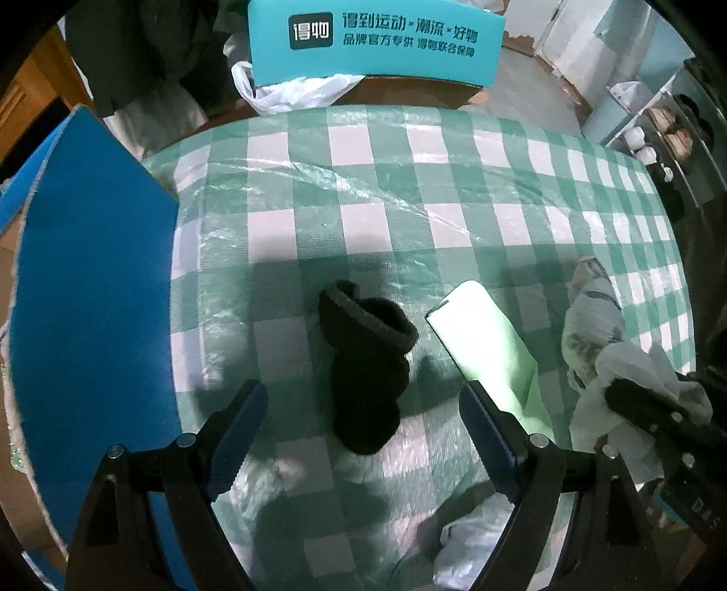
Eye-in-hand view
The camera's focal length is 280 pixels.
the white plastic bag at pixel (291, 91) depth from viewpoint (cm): 26.2
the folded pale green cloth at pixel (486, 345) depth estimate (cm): 17.1
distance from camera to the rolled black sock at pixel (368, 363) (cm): 12.4
